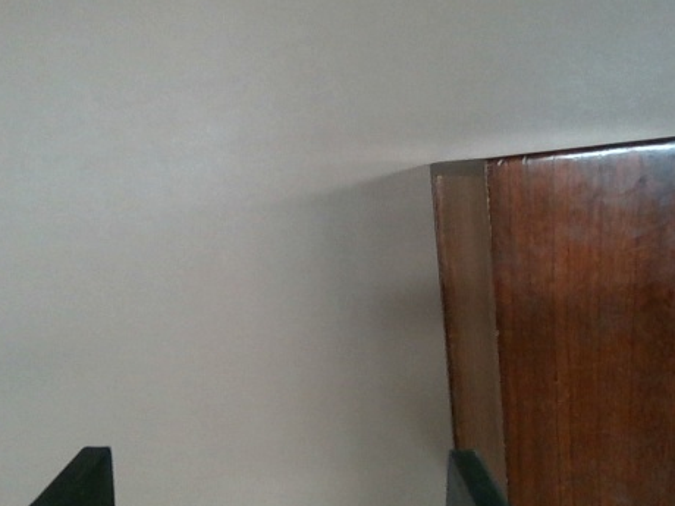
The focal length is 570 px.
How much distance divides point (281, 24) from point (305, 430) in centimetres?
41.9

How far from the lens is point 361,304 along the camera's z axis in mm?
592

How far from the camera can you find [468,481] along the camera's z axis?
131mm

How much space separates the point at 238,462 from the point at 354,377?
0.527ft

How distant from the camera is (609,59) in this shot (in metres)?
0.559

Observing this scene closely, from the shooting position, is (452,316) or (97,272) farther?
(97,272)

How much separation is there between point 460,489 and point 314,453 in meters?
0.505

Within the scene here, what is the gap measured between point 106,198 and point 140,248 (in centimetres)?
6.1

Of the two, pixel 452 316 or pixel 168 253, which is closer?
pixel 452 316

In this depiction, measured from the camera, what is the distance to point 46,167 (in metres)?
0.571

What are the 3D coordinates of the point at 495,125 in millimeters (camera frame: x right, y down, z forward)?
(155, -126, 568)

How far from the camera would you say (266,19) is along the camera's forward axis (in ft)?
1.813

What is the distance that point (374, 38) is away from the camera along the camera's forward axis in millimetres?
556

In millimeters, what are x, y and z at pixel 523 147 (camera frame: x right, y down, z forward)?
(183, -104, 571)

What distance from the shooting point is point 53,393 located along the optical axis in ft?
1.980

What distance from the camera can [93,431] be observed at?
609 mm

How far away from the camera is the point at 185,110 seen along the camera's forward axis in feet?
1.851

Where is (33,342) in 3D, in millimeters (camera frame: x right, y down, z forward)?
(-329, 96, 596)

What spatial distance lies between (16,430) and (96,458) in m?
0.574

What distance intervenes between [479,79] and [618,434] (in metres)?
0.344
